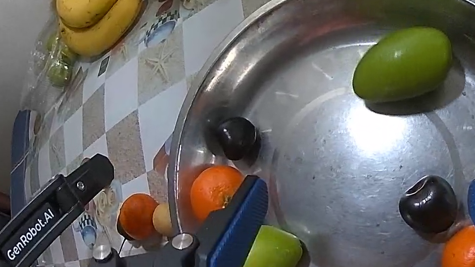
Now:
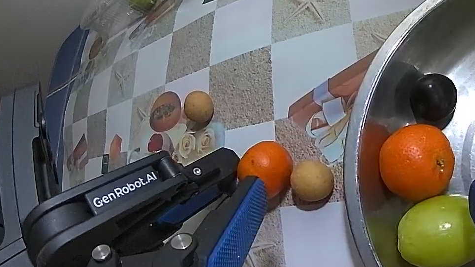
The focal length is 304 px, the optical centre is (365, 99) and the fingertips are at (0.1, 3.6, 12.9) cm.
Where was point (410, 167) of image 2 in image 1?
[205, 205]
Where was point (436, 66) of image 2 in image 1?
[242, 105]
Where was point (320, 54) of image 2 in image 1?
[167, 111]
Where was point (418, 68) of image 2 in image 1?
[221, 113]
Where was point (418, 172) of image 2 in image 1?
[208, 209]
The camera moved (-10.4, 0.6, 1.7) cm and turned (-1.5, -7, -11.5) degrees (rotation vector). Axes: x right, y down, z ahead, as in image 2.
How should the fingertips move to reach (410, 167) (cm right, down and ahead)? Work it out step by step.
Match in image 1: (205, 205)
Lens distortion: too large to triangulate
Depth by eye: about 14.2 cm
Right of the camera: about 2.2 cm
Down from the camera: about 3.3 cm
Offset = (right, down, depth) - fingertips = (2.2, 3.3, 14.2) - (0.1, 3.6, 12.9) = (2.1, -0.3, 1.3) cm
If I closed now, would that point be between the fingertips? maybe
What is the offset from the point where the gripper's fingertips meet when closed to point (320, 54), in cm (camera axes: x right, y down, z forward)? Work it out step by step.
Match in image 1: (167, 111)
Lens distortion: too large to triangulate
Depth by eye: about 21.5 cm
Right of the camera = (x - centre x) * depth / focal length = (320 - 365) * 21.5 / 304 = -3.2 cm
Down from the camera = (y - centre y) * depth / focal length = (54 - 99) * 21.5 / 304 = -3.2 cm
Offset = (right, down, depth) - fingertips = (-3.2, -3.2, 21.5) - (0.1, 3.6, 12.9) = (-3.3, -6.8, 8.6) cm
If I closed now, would that point be between the fingertips? no
